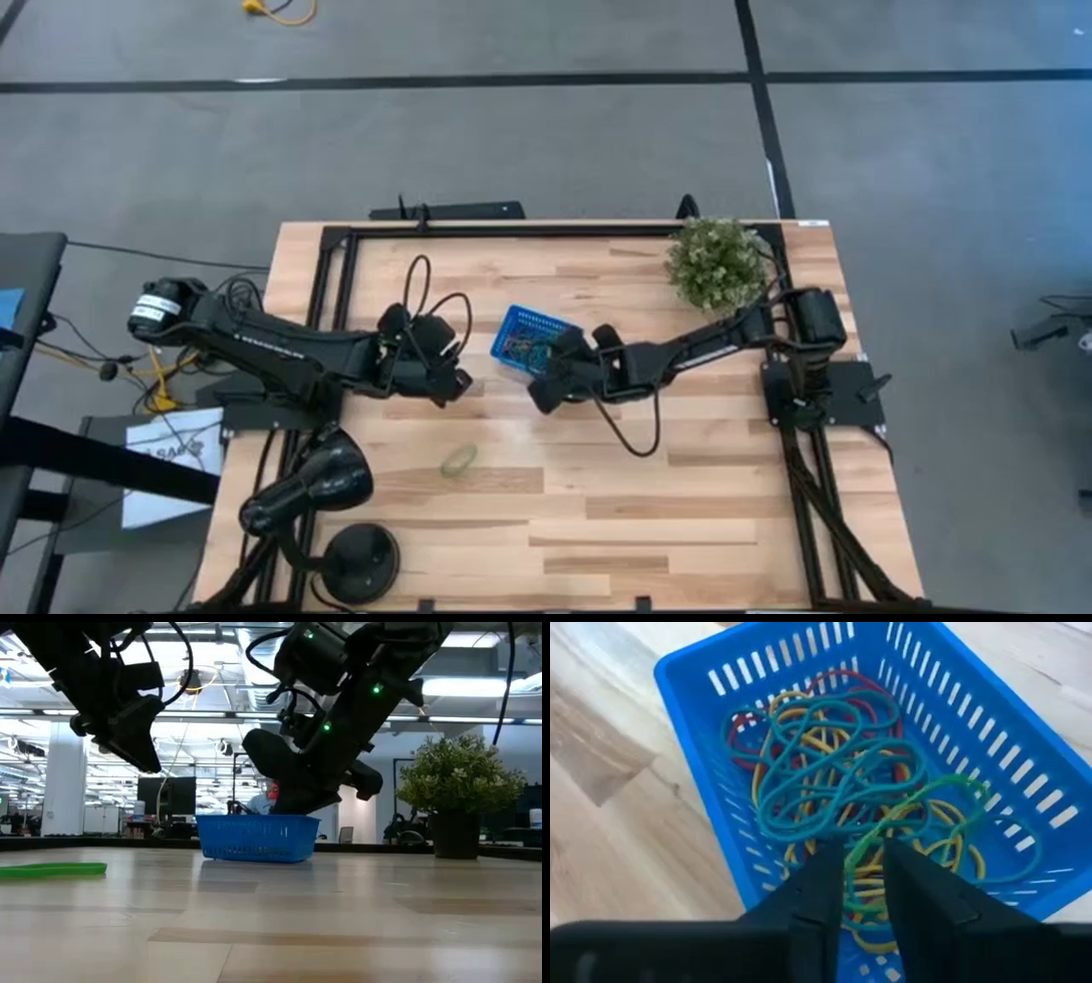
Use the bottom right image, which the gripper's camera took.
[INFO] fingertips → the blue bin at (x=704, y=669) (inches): 4.2
